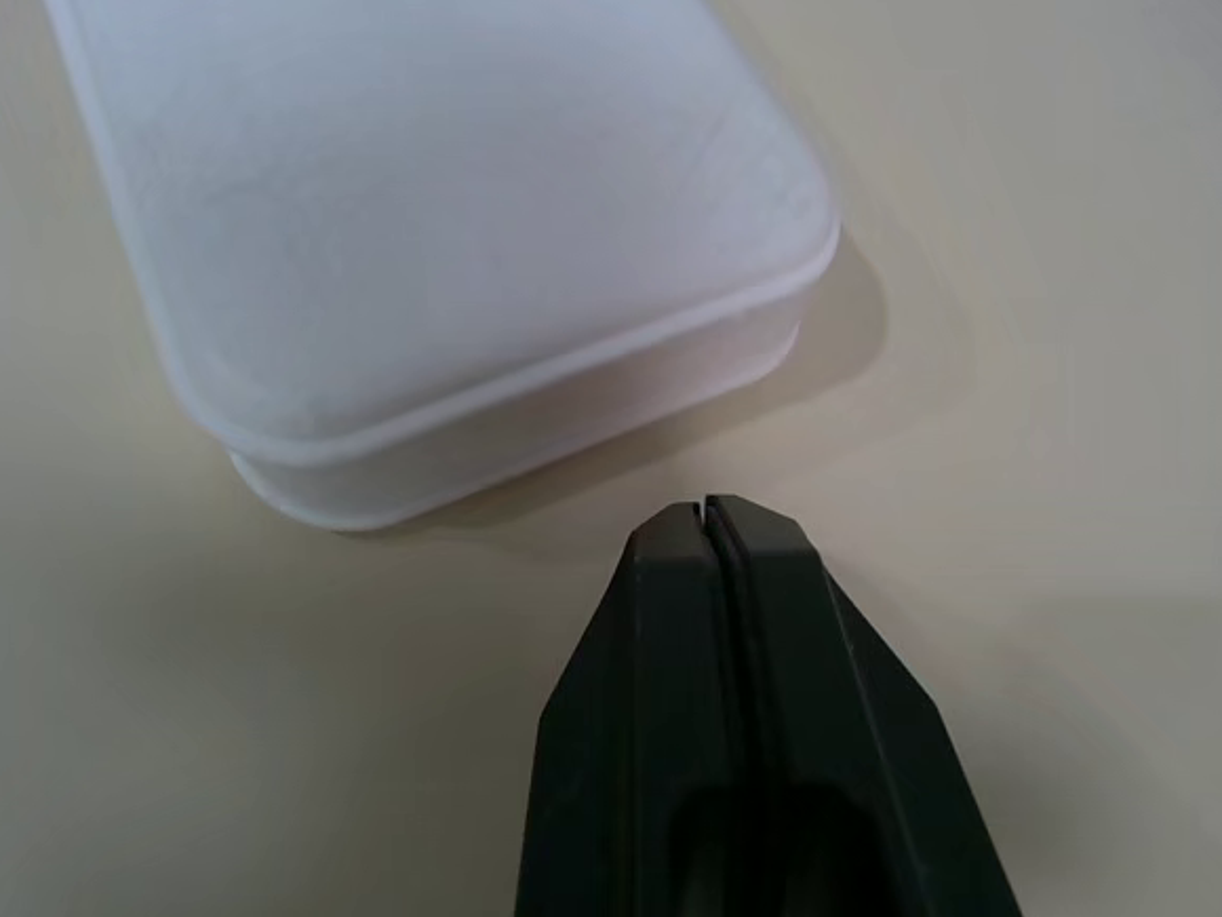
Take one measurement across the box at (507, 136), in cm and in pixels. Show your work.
True span ~ 7.6 cm
Edge pixels: (132, 264), (744, 57)
Span in pixels = sqrt((744 - 132)**2 + (264 - 57)**2) = 646 px
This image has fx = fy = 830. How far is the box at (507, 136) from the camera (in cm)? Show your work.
Distance = focal length * true span / span in pixels = 830 * 7.6 / 646 = 9.8 cm
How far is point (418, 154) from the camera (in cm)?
9.4
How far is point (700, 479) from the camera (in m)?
0.110
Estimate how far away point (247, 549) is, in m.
0.099
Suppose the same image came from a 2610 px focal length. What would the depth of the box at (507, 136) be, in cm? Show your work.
Distance = focal length * true span / span in pixels = 2610 * 7.6 / 646 = 30.7 cm
